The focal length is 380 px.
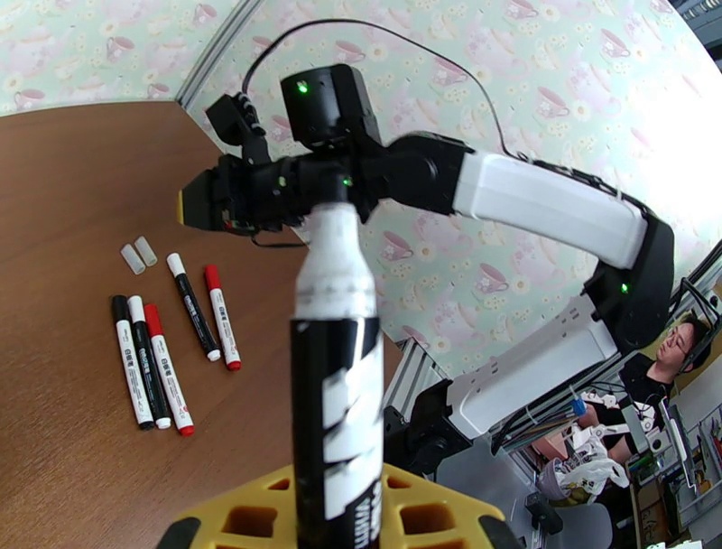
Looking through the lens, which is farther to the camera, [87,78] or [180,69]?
[180,69]

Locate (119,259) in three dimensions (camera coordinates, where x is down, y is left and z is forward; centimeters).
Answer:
(-3.2, 26.2, 38.8)

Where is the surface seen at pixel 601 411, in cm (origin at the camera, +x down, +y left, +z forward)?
(41.8, -87.3, 99.5)

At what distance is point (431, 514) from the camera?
0.214ft

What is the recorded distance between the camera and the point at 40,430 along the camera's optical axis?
219mm

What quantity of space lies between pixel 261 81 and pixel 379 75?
251 mm

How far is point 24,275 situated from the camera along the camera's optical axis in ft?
0.919

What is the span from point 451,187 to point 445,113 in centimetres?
40.7

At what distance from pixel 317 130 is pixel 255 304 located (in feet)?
0.935

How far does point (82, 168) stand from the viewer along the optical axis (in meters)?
0.412

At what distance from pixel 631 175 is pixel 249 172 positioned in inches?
24.97

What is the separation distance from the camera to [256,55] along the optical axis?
2.186 feet

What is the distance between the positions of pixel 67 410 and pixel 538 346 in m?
0.453

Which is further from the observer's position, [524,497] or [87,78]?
[524,497]

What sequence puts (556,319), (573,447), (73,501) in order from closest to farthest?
(73,501), (556,319), (573,447)

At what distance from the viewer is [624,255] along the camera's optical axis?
0.257 meters

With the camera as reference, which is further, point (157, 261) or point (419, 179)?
point (157, 261)

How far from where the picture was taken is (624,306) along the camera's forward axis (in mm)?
262

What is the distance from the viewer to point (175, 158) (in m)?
0.573

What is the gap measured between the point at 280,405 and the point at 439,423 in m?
0.184

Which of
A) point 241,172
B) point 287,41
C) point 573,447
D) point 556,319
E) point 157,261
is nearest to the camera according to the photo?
point 241,172

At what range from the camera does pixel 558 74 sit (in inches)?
19.42

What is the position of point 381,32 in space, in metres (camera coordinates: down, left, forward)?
(-0.467, -0.071, 0.577)
